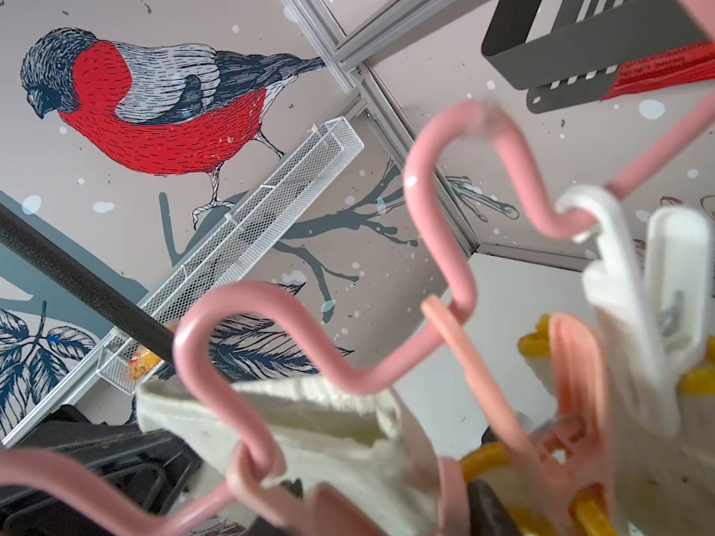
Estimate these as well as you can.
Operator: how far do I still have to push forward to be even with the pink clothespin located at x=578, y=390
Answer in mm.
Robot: About 22 millimetres.
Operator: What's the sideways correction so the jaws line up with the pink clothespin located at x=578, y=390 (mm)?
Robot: 55 millimetres right.
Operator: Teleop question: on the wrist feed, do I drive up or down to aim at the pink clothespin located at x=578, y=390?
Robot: Up.
